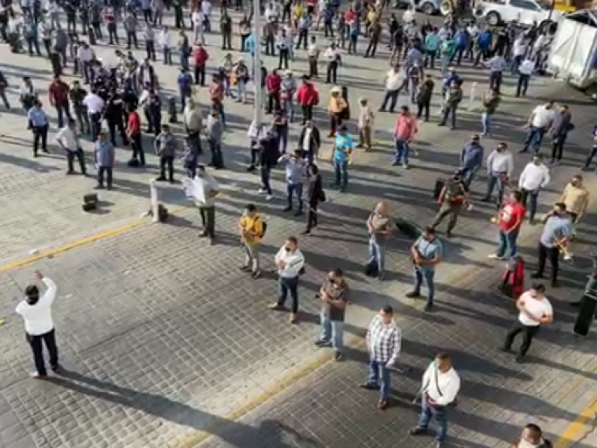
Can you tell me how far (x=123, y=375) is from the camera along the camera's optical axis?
34.0ft

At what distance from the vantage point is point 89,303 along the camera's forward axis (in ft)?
39.4

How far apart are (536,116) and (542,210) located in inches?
134

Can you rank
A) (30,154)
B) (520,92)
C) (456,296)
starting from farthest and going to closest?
1. (520,92)
2. (30,154)
3. (456,296)

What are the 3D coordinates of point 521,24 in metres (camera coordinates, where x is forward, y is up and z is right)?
(32.00, 9.25, 10.32)

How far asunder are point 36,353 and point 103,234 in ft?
15.0

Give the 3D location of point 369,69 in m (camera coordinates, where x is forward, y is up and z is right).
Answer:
(25.81, 5.79, 2.64)

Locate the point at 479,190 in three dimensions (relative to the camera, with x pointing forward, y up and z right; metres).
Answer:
(16.62, 0.80, 4.36)

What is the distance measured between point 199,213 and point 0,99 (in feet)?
34.7

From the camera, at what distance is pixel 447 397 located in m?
8.49

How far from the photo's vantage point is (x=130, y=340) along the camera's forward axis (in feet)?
36.5

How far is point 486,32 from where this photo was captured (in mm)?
26453

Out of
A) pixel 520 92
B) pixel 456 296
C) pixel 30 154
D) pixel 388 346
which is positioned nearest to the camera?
pixel 388 346

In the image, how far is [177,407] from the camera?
977 cm

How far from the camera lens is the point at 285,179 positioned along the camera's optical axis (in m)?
16.6

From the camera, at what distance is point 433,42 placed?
25.3 meters

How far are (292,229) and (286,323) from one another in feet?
11.0

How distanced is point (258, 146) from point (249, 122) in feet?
13.9

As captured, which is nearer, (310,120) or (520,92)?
(310,120)

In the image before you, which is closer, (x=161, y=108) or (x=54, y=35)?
(x=161, y=108)

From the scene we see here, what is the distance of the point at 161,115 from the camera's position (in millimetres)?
20234

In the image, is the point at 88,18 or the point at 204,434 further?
the point at 88,18

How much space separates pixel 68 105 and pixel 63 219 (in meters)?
5.72
